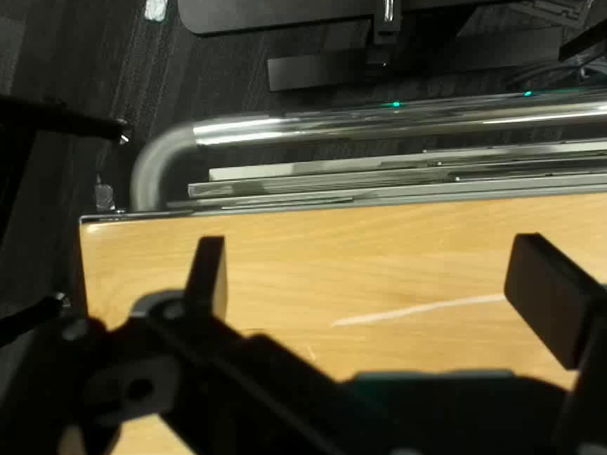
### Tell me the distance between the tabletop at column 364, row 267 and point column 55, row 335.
22.7 cm

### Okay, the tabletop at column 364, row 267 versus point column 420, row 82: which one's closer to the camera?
the tabletop at column 364, row 267

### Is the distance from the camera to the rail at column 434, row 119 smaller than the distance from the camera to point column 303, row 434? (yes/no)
no

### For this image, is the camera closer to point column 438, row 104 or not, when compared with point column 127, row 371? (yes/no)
no

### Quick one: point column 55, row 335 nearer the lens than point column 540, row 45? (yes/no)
yes

